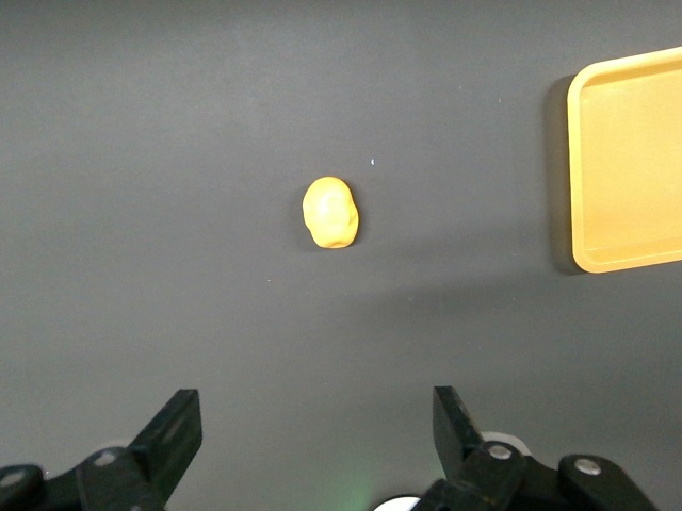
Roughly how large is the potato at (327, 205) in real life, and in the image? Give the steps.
Physical span ~ 9.0 cm
Edge pixels: (319, 179), (341, 247)
Span in pixels = sqrt((341 - 319)**2 + (247 - 179)**2) = 71 px
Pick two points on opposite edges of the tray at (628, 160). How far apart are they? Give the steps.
Physical span ~ 26.1 cm
Edge pixels: (624, 59), (624, 268)
Span in pixels = 268 - 59 = 209 px
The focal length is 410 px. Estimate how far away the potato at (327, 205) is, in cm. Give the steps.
Distance from the camera = focal length * physical span / span in pixels = 410 * 9.0 / 71 = 52.0 cm
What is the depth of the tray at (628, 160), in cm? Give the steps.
Distance from the camera = focal length * physical span / span in pixels = 410 * 26.1 / 209 = 51.2 cm
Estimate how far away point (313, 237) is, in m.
0.539
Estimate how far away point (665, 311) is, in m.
0.589
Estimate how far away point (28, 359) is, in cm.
62.6
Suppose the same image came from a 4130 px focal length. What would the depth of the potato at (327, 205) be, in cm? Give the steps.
Distance from the camera = focal length * physical span / span in pixels = 4130 * 9.0 / 71 = 523.5 cm
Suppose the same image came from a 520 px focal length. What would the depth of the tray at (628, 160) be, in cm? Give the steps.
Distance from the camera = focal length * physical span / span in pixels = 520 * 26.1 / 209 = 64.9 cm
